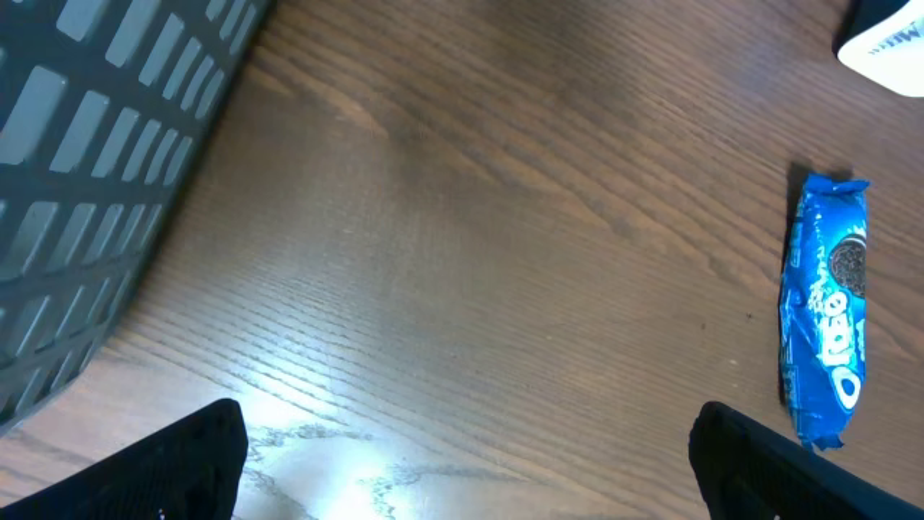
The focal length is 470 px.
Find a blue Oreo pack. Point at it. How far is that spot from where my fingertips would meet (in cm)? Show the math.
Where the fingertips would meet: pixel (460, 427), depth ≈ 9.5 cm
Blue Oreo pack: pixel (823, 293), depth ≈ 33.0 cm
Forward = object depth - fingertip depth = 33.0 - 9.5 = 23.5 cm
Right of the fingertips ≈ 25.6 cm
Down from the fingertips ≈ -1.1 cm
Total distance = √(forward² + right² + down²) = √(23.5² + 25.6² + (-1.1)²) = 34.8 cm
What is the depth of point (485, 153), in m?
0.303
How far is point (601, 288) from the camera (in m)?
0.324
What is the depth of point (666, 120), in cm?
32.5
